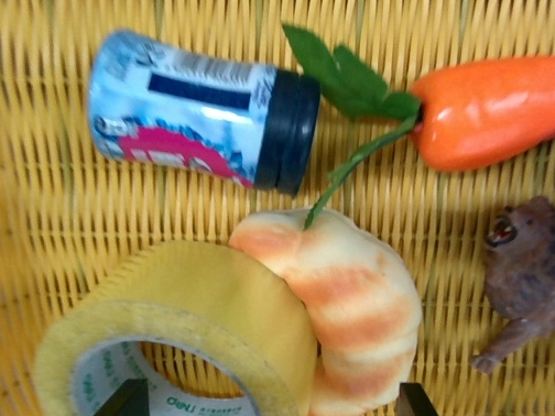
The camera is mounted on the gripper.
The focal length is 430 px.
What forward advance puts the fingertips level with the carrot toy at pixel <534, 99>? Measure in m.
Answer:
0.010 metres in the pointing direction.
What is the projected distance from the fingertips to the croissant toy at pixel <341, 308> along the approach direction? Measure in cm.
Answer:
I'd say 1.6 centimetres.
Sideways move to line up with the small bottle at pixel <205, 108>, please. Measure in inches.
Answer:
Approximately 0.9 inches left.
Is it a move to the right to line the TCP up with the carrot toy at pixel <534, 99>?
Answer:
yes
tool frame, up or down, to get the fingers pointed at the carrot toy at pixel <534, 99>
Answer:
To aim directly at the carrot toy at pixel <534, 99>, the end effector must shift, in its own frame, up.
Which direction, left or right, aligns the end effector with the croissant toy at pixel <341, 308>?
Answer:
Right, no doubt.
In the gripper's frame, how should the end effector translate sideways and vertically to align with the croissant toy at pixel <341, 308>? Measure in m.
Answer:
Move the gripper 0.026 metres right and 0.028 metres up.
